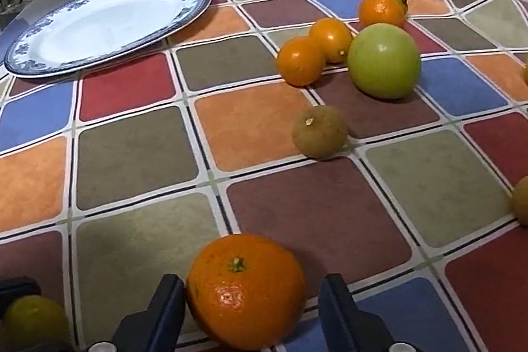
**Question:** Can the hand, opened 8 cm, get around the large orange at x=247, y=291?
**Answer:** yes

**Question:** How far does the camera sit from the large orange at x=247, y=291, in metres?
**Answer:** 0.106 m

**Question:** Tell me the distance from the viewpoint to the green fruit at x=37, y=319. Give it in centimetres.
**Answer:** 10.7 cm

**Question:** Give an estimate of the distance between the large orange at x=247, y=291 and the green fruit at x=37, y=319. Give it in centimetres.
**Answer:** 7.8 cm

